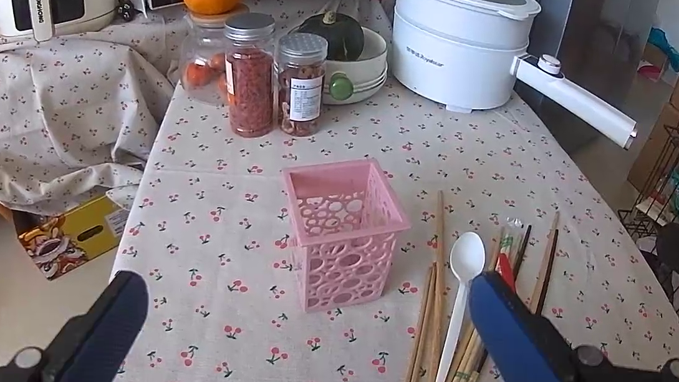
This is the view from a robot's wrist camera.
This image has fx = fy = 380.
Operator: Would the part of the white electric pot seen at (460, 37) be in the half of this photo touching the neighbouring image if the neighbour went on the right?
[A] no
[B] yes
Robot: [B] yes
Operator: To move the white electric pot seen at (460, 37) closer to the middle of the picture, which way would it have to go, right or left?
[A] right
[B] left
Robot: [B] left
